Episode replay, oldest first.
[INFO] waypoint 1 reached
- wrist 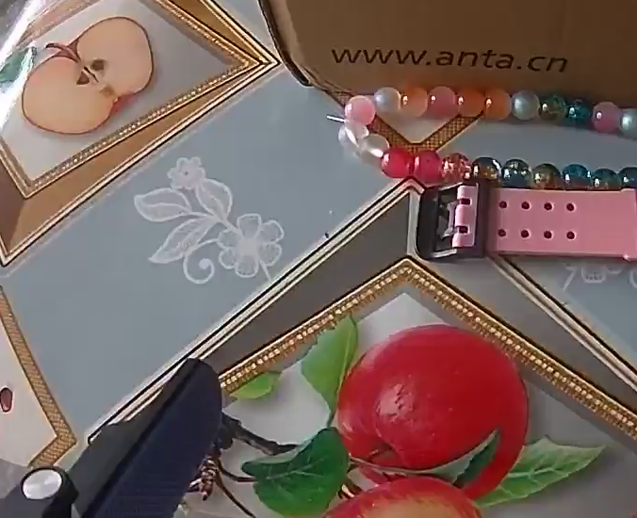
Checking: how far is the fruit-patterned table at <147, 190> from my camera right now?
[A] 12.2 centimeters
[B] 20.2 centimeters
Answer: [B] 20.2 centimeters
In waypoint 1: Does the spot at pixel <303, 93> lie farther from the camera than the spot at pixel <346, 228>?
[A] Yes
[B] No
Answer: [A] Yes
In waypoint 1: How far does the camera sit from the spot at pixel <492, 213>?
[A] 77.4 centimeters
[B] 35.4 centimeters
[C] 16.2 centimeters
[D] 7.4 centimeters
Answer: [C] 16.2 centimeters
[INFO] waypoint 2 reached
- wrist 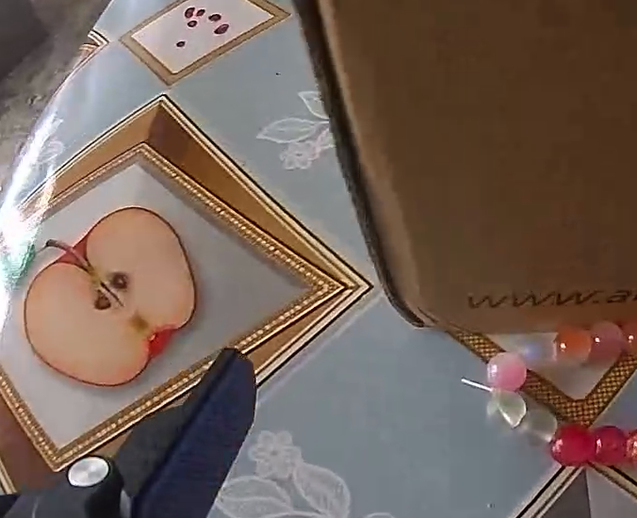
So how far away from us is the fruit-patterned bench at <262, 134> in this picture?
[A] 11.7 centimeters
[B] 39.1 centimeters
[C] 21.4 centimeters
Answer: [C] 21.4 centimeters
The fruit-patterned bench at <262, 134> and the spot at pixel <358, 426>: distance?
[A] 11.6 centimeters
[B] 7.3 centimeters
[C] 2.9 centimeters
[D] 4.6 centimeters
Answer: [A] 11.6 centimeters
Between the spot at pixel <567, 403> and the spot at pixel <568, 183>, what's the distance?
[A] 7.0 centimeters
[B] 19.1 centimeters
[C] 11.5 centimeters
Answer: [A] 7.0 centimeters
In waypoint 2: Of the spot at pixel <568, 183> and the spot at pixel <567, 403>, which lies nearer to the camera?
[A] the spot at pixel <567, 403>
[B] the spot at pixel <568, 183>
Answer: [B] the spot at pixel <568, 183>
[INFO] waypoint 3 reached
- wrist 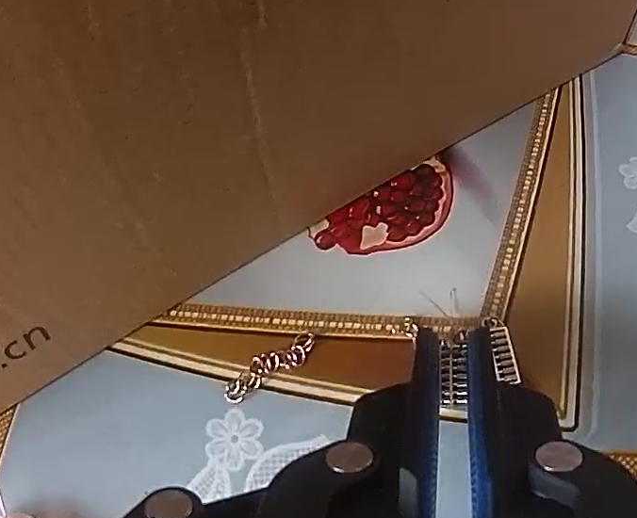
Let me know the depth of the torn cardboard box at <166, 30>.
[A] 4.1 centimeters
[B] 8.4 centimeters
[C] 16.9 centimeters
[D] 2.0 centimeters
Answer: [B] 8.4 centimeters
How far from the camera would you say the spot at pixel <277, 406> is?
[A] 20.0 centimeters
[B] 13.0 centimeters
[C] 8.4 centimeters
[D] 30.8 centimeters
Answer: [B] 13.0 centimeters
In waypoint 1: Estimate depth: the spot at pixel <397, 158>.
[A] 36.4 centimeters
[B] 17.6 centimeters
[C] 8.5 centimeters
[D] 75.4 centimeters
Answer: [B] 17.6 centimeters
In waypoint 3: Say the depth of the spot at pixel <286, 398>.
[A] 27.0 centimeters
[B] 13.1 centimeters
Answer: [B] 13.1 centimeters
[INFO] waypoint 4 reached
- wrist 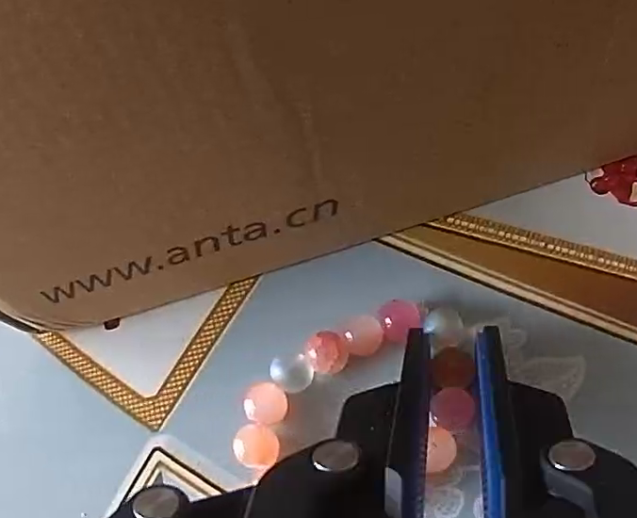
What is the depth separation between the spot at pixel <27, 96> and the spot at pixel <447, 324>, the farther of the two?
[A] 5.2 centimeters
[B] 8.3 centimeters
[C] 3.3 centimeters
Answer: [A] 5.2 centimeters
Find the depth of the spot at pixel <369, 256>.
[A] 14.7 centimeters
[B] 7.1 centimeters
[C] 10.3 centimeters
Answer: [A] 14.7 centimeters
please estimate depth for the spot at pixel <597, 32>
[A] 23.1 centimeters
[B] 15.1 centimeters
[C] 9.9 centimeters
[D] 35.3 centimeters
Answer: [C] 9.9 centimeters
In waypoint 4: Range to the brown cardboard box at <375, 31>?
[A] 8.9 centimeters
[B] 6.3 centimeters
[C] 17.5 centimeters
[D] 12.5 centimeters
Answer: [A] 8.9 centimeters
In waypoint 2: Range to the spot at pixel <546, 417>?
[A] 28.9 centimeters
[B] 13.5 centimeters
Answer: [B] 13.5 centimeters
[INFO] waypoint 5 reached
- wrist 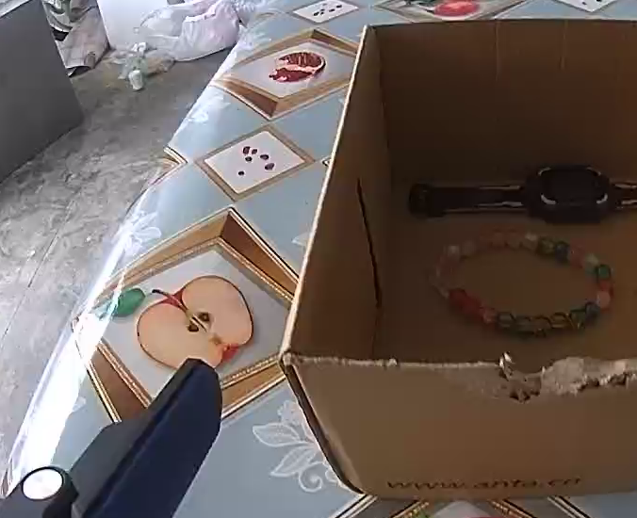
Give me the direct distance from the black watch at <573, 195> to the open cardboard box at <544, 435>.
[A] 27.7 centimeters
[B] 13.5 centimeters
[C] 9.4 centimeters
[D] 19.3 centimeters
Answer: [D] 19.3 centimeters
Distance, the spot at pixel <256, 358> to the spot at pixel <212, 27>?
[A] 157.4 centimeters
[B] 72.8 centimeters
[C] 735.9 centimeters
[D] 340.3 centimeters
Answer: [A] 157.4 centimeters
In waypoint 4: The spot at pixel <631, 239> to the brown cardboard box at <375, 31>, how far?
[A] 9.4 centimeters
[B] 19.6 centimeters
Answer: [A] 9.4 centimeters
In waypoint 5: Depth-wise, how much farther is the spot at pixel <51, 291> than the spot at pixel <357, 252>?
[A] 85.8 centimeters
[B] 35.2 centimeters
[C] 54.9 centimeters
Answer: [A] 85.8 centimeters
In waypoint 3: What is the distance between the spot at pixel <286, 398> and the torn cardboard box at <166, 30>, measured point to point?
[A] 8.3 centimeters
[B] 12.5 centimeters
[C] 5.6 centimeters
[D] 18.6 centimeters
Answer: [A] 8.3 centimeters
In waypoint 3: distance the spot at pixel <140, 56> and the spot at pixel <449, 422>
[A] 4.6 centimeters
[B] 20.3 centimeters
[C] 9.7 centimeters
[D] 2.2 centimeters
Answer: [C] 9.7 centimeters
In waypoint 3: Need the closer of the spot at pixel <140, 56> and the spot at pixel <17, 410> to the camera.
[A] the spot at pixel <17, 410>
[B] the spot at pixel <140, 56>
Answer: [B] the spot at pixel <140, 56>
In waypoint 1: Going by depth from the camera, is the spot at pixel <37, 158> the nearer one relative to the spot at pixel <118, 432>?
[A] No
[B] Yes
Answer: [A] No
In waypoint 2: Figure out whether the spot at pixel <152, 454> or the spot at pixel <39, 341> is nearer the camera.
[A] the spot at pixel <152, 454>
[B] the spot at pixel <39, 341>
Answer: [A] the spot at pixel <152, 454>
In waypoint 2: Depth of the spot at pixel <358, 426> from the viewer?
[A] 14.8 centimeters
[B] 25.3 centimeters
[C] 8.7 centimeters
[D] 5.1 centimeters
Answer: [A] 14.8 centimeters
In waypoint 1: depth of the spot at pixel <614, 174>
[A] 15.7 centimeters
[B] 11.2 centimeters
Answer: [A] 15.7 centimeters
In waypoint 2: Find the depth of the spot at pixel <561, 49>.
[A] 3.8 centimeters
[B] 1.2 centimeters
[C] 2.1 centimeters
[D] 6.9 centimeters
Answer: [D] 6.9 centimeters
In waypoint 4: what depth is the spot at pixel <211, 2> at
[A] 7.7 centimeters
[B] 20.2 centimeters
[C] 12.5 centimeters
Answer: [A] 7.7 centimeters
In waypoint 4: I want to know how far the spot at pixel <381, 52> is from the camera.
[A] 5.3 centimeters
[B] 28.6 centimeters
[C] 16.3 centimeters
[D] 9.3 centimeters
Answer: [D] 9.3 centimeters
